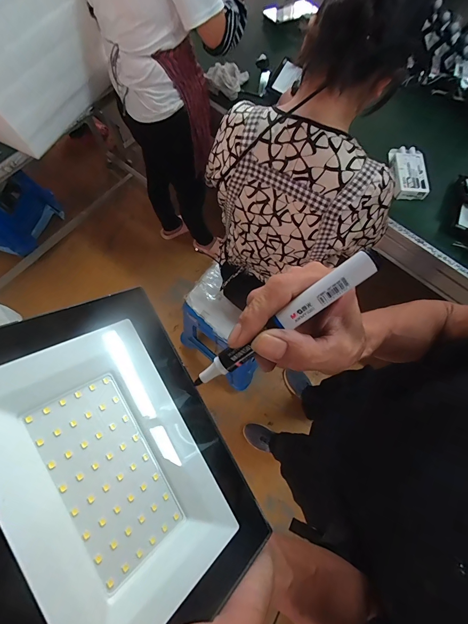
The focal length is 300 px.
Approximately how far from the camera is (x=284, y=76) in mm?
1115

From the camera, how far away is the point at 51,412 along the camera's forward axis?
0.159 m

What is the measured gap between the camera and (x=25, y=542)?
128 mm

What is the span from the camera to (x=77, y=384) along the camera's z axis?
0.561 ft

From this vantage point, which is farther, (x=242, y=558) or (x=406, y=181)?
(x=406, y=181)

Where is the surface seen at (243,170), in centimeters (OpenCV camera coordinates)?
(1.9, -28.0, 59.7)

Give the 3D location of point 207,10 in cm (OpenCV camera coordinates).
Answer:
(-7.0, -79.3, 79.1)

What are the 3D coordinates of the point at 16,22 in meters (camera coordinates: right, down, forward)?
(-0.573, -0.763, 0.793)

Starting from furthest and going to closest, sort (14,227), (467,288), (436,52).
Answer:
(14,227)
(436,52)
(467,288)

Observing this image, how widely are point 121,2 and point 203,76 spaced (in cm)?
31.2

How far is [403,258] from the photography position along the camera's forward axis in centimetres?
95.8

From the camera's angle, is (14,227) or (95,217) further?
(95,217)

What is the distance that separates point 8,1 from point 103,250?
3.730 feet

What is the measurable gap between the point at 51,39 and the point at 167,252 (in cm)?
101.8

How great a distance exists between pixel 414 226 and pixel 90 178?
69.77 inches

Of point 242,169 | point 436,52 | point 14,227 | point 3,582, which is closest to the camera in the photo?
point 3,582

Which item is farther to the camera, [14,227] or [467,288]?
[14,227]

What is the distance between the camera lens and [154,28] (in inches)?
31.45

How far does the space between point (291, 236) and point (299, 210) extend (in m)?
0.058

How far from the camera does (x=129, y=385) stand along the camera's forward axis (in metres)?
0.187

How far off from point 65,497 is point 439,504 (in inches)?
11.04

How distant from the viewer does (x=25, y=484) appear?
0.138 metres

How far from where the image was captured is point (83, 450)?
16.1 centimetres
